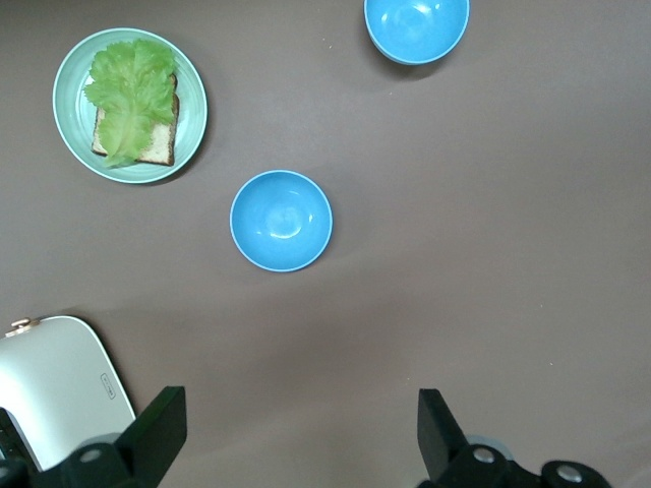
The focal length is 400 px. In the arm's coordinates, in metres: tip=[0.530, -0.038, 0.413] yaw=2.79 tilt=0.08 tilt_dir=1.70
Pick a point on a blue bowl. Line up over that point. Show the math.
Blue bowl: pixel (281, 214)
Spot straight below the gripper: (311, 249)
Offset right in the image ~ -0.041 m
Offset up in the image ~ 0.048 m
Image right, in the arm's axes = (cos(yaw), sin(yaw)) = (cos(2.79), sin(2.79)) = (-0.939, 0.344)
Image up, in the arm's axes = (-sin(yaw), cos(yaw)) = (-0.344, -0.939)
Move = offset right * image right + offset up * image up = -0.041 * (-0.939, 0.344) + 0.048 * (-0.344, -0.939) = (0.022, -0.059) m
Target = tip + move = (0.530, -0.038) + (0.022, -0.059) = (0.552, -0.097) m
Distance to move = sqrt(0.022**2 + (-0.059)**2) = 0.063 m
Already lined up (within 0.02 m)? 0.063 >= 0.02, so no
